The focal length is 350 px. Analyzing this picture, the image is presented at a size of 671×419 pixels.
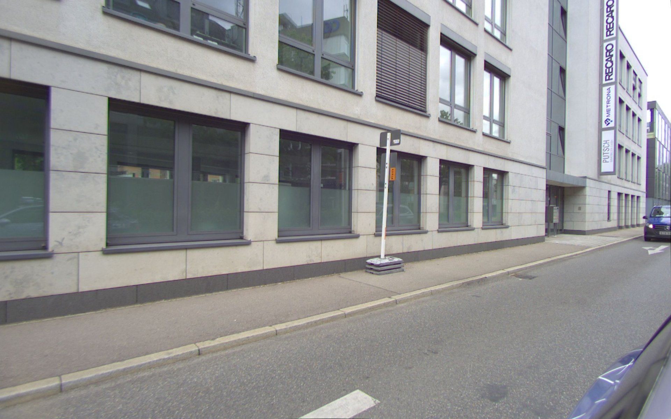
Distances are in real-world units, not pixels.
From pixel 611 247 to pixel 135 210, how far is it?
17.1 m

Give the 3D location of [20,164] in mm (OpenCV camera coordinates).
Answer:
(-3824, -484, 4265)

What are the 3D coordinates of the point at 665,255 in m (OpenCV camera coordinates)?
(11.30, 1.62, 11.71)

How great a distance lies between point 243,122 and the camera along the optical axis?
20.0 ft

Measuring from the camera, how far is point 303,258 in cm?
681

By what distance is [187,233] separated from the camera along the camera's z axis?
18.2ft

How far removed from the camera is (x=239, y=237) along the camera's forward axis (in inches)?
242

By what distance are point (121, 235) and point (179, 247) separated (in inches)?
30.9

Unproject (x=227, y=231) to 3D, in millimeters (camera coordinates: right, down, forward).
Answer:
(-1786, 429, 5975)

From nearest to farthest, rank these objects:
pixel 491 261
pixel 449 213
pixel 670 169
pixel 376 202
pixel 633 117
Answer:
pixel 376 202
pixel 491 261
pixel 449 213
pixel 633 117
pixel 670 169

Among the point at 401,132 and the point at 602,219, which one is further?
the point at 602,219

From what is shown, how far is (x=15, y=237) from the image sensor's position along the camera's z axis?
166 inches

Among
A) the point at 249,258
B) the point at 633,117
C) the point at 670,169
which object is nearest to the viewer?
the point at 249,258

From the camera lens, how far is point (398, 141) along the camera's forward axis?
8.72 metres

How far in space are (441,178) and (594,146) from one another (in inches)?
649

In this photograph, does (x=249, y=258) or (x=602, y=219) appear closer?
(x=249, y=258)

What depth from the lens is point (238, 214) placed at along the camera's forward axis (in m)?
6.24

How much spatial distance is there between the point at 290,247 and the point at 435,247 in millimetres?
4991

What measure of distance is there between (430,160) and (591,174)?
1628 centimetres

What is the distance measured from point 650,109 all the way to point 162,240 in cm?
4504

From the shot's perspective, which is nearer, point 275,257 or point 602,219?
point 275,257

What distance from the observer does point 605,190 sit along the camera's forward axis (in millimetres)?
22395

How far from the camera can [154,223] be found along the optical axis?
5.27 metres
